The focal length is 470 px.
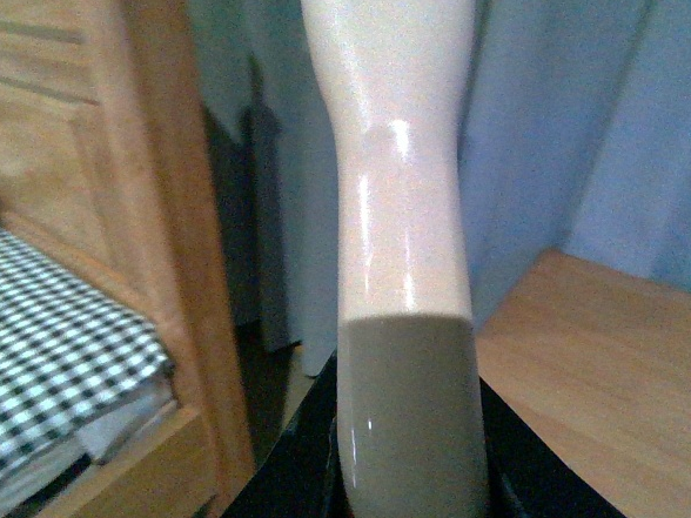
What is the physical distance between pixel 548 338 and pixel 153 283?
44.4 centimetres

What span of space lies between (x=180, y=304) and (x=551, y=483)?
40.8 centimetres

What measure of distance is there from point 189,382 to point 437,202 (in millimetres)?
447

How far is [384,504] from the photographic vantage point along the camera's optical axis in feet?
0.211

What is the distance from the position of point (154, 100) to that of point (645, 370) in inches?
22.04

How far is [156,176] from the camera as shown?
15.08 inches

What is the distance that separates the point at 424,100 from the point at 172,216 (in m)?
0.358

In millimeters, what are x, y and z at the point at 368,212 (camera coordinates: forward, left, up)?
(80, -4, 8)

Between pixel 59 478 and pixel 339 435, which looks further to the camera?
pixel 59 478

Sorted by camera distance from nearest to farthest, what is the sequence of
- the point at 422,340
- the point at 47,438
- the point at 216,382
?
the point at 422,340 < the point at 47,438 < the point at 216,382

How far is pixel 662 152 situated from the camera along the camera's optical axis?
1.972 feet

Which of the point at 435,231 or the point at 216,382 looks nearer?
the point at 435,231

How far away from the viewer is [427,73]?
88 millimetres

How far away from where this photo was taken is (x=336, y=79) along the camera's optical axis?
91 mm

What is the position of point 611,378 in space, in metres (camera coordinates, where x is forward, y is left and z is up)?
(0.500, -0.289, -0.130)

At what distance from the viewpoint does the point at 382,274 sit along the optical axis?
0.075 metres

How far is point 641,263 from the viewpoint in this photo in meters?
0.686

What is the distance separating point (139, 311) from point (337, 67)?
0.478 metres

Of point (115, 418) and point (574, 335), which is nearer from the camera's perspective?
point (115, 418)

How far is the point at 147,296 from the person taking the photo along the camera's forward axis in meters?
0.468

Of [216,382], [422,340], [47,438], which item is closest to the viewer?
[422,340]

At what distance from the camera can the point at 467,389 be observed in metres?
0.070

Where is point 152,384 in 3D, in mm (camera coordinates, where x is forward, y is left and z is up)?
(455, 187, -122)
